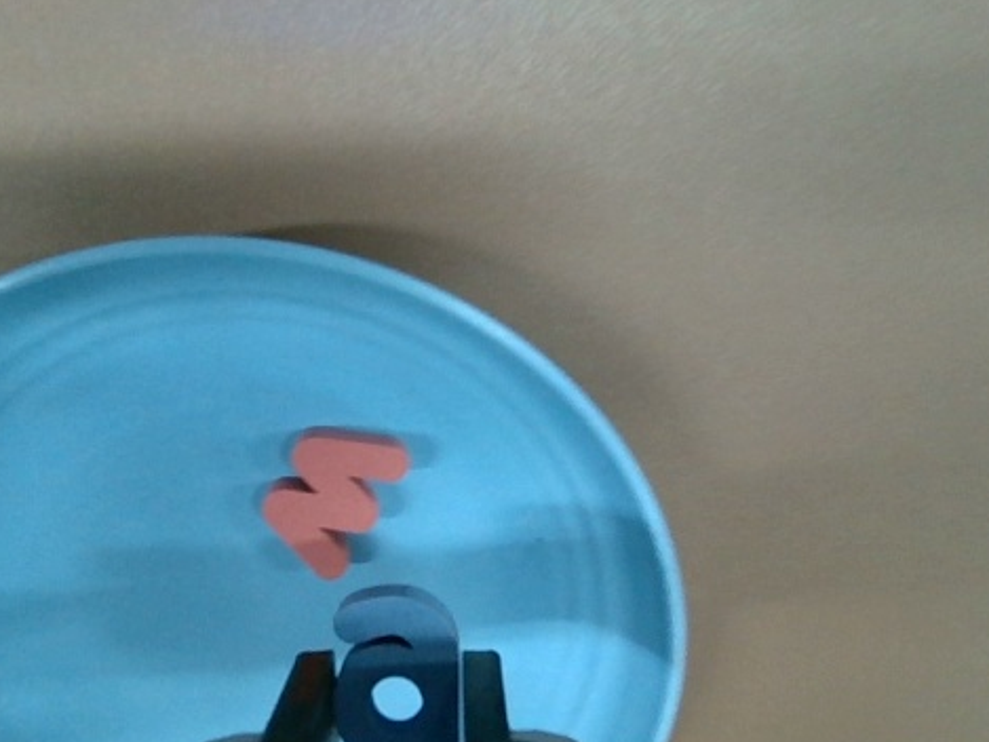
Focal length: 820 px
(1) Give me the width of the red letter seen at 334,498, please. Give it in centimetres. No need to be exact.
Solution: Roughly 2 centimetres.
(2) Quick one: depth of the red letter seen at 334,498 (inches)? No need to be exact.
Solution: Looks like 7 inches.
